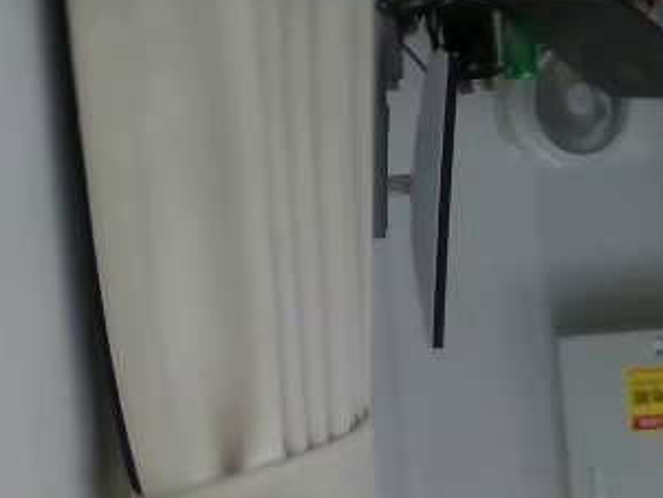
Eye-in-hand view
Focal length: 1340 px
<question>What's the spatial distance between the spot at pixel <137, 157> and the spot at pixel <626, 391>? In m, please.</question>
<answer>The straight-line distance between the spot at pixel <137, 157> and the spot at pixel <626, 391> is 2.78 m.</answer>
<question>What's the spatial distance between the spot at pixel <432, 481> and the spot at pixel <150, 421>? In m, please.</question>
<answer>The straight-line distance between the spot at pixel <432, 481> and the spot at pixel <150, 421> is 2.79 m.</answer>
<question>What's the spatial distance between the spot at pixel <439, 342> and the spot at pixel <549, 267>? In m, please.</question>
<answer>The straight-line distance between the spot at pixel <439, 342> and the spot at pixel <549, 267> is 1.65 m.</answer>
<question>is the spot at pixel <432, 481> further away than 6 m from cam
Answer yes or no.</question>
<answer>No</answer>
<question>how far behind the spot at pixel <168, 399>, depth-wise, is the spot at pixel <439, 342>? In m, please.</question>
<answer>The distance from the camera to the spot at pixel <439, 342> exceeds that to the spot at pixel <168, 399> by 0.97 m.</answer>
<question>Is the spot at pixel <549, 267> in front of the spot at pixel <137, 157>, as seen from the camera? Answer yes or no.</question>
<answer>No</answer>
